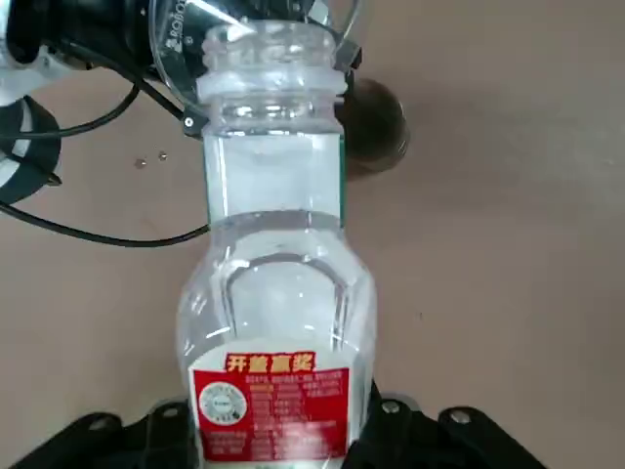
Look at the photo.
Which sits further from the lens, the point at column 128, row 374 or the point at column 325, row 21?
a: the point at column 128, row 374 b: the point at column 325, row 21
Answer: a
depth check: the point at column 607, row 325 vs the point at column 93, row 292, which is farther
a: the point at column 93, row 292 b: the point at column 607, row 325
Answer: a
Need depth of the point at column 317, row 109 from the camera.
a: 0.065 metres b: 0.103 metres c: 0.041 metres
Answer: b
